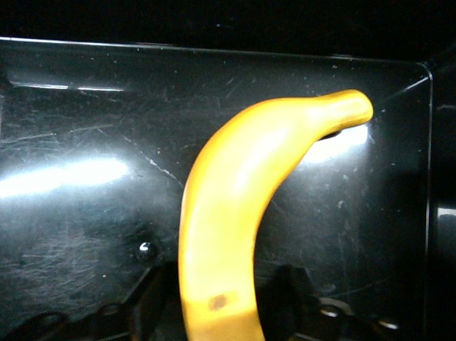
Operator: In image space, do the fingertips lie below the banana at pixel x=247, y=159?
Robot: Yes.
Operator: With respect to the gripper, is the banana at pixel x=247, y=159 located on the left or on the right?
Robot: Right.
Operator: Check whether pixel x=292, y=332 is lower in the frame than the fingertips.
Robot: Yes.
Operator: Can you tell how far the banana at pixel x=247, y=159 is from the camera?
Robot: 12.5 cm.
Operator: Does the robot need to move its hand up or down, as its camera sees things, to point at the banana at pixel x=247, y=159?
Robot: Up.
